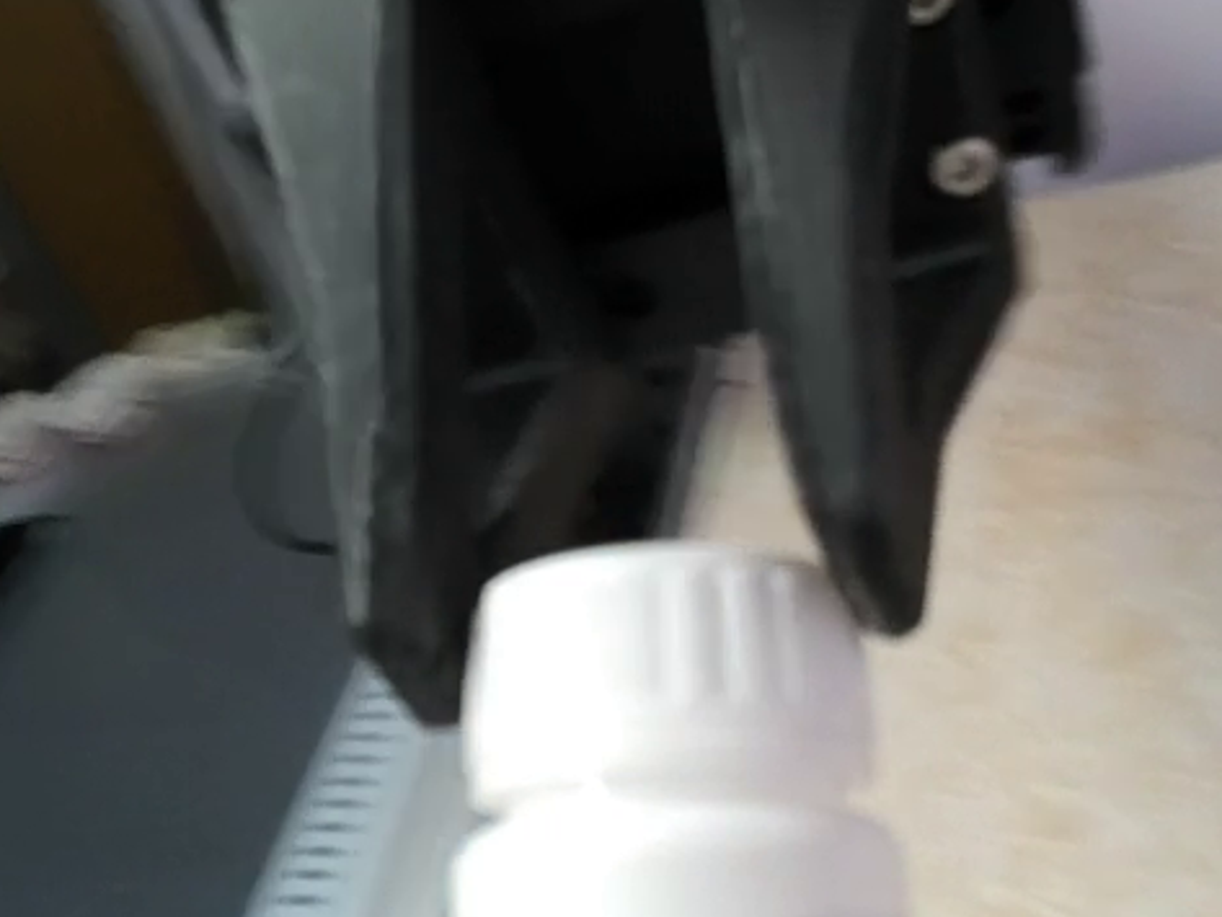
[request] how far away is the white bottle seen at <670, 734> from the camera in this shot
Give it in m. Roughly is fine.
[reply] Approx. 0.08 m.
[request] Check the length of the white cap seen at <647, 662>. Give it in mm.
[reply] Approx. 29 mm.
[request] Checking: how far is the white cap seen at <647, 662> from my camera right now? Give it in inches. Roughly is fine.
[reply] Approx. 3 in.
